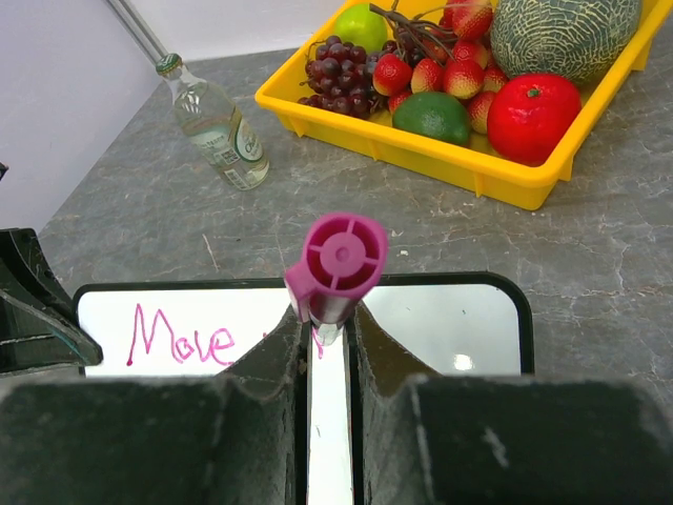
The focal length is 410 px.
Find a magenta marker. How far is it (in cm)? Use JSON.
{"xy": [344, 253], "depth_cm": 6.9}
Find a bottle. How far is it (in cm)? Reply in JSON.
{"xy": [208, 118], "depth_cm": 43.6}
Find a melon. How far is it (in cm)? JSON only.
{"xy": [573, 39], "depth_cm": 33.5}
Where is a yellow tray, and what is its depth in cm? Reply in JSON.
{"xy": [475, 168], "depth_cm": 33.6}
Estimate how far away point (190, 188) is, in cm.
56.5
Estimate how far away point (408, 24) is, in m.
0.410
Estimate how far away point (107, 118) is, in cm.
78.4
